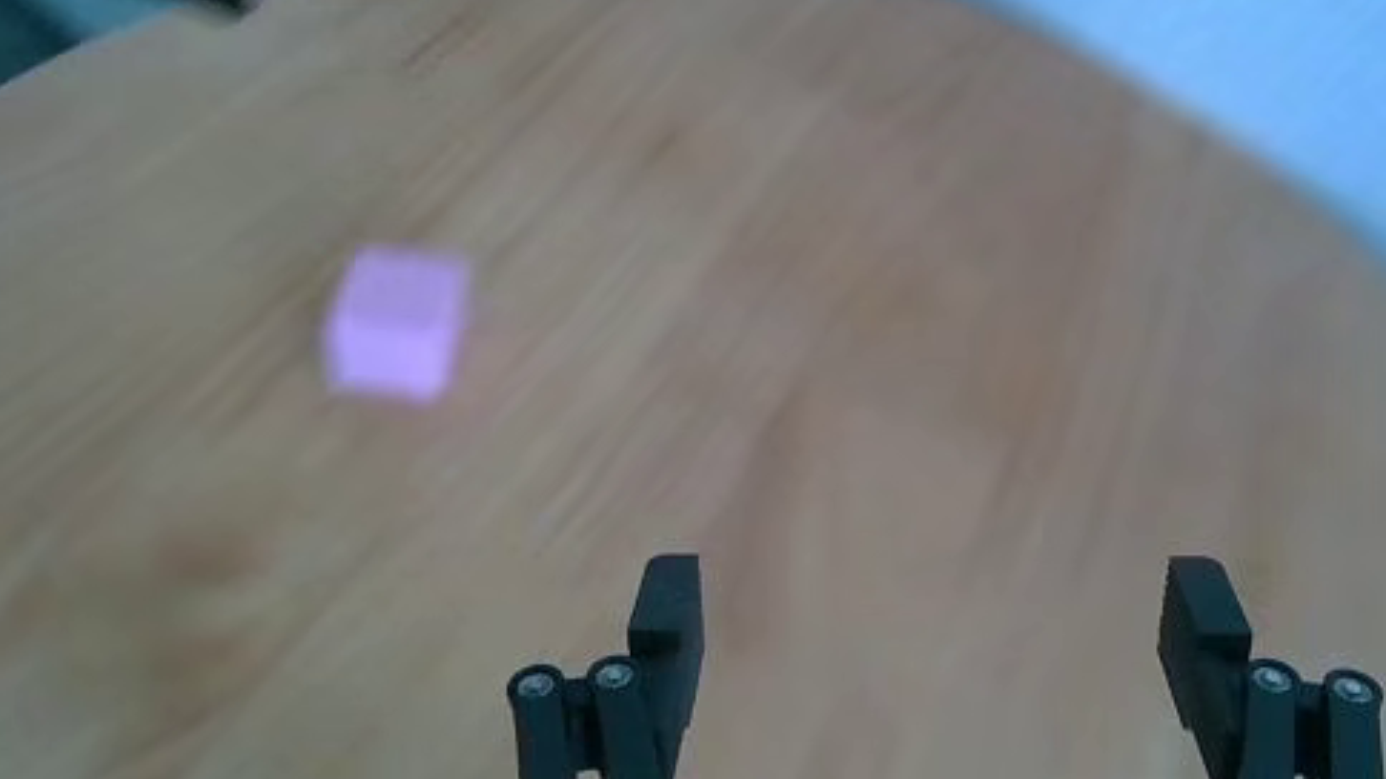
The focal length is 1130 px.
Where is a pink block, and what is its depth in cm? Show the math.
Location: (396, 310)
Edges: (385, 394), (406, 247)
Size in pixels = √((406 - 385)² + (394 - 247)²) = 148 px
Actual size ≈ 4.5 cm
Depth = focal length × actual size / size in pixels = 1130 × 4.5 / 148 = 34.4 cm
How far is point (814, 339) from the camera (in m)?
0.392
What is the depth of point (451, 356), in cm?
34.7
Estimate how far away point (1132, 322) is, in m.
0.433
